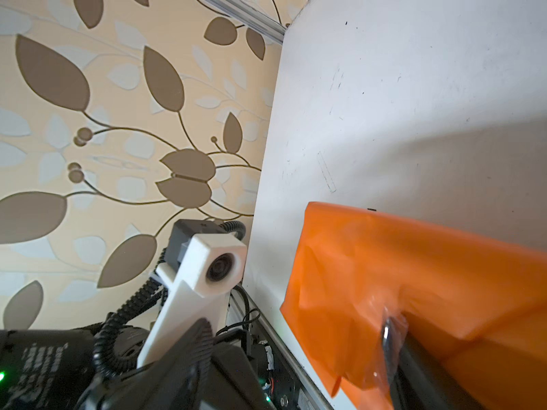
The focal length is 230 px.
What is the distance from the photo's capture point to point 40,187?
55.1cm

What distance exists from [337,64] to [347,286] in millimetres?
394

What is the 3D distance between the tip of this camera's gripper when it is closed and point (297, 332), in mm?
46

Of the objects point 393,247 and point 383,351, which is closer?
point 383,351

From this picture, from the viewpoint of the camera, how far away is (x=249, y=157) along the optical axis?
72.7 cm

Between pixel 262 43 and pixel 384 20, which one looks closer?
pixel 384 20

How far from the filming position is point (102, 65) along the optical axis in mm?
573

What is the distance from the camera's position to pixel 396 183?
0.244m

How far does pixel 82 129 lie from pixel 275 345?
61.2 cm

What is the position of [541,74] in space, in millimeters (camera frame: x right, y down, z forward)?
(196, -89, 145)

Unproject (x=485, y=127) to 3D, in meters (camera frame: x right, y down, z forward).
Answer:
(0.178, -0.061, 0.172)

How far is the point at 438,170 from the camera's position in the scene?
0.668ft

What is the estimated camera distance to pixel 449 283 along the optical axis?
0.240ft

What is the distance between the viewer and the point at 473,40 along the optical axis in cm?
19.0

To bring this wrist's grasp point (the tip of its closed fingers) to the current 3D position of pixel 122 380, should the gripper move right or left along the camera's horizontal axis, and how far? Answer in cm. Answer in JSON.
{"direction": "left", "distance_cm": 10.2}

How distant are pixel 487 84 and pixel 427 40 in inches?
3.75

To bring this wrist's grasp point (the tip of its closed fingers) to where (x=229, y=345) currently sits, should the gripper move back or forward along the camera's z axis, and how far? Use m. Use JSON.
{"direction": "forward", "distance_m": 0.102}

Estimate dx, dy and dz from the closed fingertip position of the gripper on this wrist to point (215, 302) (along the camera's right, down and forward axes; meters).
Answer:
(-0.048, 0.015, 0.070)

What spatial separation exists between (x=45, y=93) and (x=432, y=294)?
757 millimetres

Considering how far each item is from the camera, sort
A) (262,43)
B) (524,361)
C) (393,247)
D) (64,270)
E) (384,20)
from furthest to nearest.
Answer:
(262,43) > (64,270) > (384,20) > (393,247) > (524,361)

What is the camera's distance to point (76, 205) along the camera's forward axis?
577 mm

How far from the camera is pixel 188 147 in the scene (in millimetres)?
657

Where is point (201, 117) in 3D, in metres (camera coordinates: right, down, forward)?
(-0.198, -0.232, 0.664)

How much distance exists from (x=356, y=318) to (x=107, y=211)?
0.660m

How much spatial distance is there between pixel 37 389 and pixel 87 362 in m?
0.024

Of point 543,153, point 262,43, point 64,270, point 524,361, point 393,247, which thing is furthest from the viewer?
point 262,43
